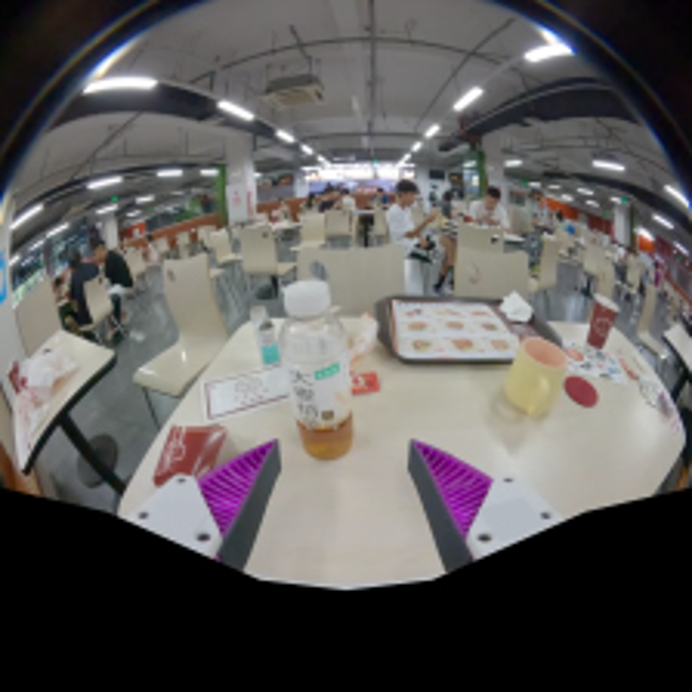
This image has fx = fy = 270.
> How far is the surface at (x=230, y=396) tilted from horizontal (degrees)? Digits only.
1
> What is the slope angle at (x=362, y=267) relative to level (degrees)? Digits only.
78
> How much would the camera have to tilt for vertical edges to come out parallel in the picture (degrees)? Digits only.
32
